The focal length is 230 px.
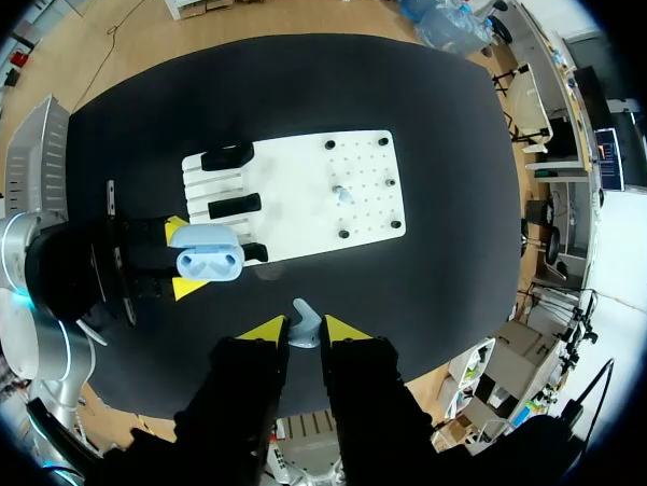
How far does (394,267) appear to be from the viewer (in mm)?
340

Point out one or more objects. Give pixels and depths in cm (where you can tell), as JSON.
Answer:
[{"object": "open case", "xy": [208, 265], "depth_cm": 14.3}, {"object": "earbud", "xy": [303, 314]}]

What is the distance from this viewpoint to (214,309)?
29.0 cm

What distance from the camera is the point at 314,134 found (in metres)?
0.276

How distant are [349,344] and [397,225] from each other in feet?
0.816

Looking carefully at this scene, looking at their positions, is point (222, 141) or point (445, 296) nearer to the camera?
point (222, 141)

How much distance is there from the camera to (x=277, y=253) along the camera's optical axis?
11.46 inches

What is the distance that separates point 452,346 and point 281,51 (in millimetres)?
646

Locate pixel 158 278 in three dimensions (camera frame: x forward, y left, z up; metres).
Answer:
(0.145, 0.130, -0.029)

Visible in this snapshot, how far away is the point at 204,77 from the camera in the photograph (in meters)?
0.231

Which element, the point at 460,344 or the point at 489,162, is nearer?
the point at 489,162

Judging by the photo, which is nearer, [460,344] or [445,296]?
[445,296]

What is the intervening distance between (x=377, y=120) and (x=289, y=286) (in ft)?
0.898

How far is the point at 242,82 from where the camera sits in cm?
24.7

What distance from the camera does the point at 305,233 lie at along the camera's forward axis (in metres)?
0.294

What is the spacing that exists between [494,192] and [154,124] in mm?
626

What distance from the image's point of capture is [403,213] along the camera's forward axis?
0.320 meters

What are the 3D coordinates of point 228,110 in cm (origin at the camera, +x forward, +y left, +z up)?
(25.1, 12.7, 17.9)
